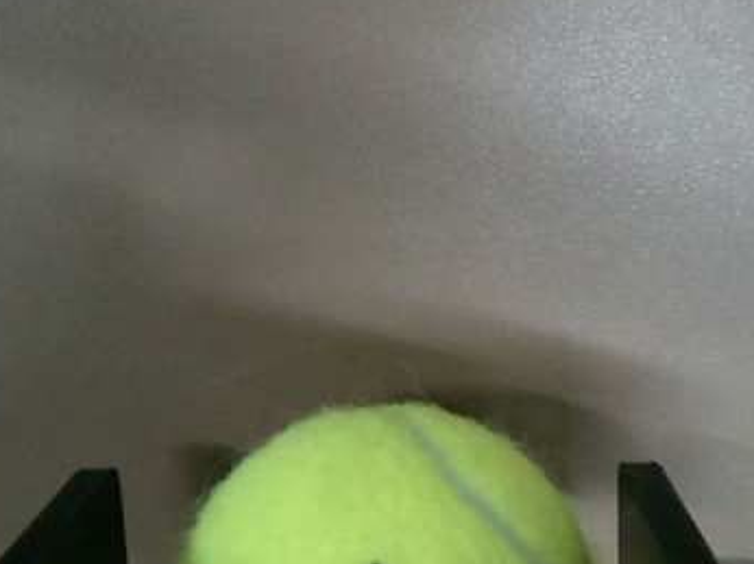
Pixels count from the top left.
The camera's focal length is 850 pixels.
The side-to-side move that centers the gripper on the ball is 0.4 cm to the right.
